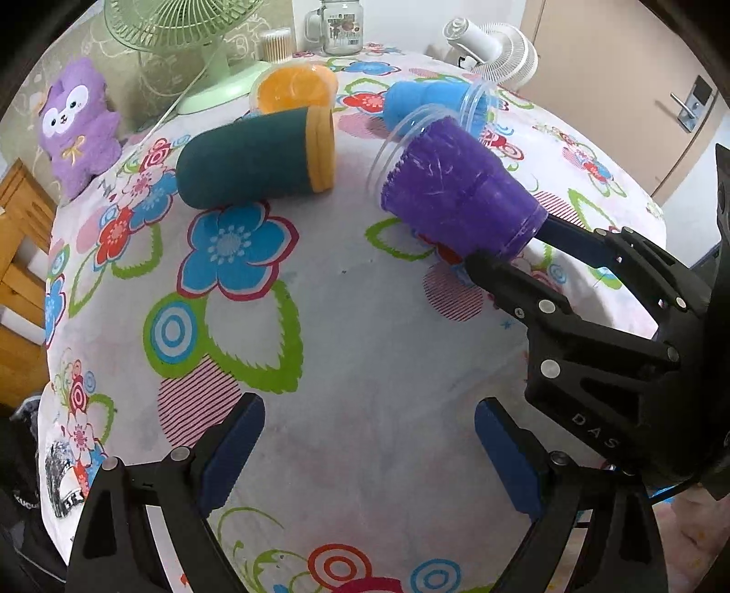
* **pixel (301, 306) depth (inches):** 5.9
* **farther from camera (pixel (520, 521) vs pixel (243, 112)):** pixel (243, 112)
* **pixel (177, 152) vs pixel (438, 449) nearer camera:** pixel (438, 449)
* **camera-to-pixel (533, 460) distance (inches):** 2.7
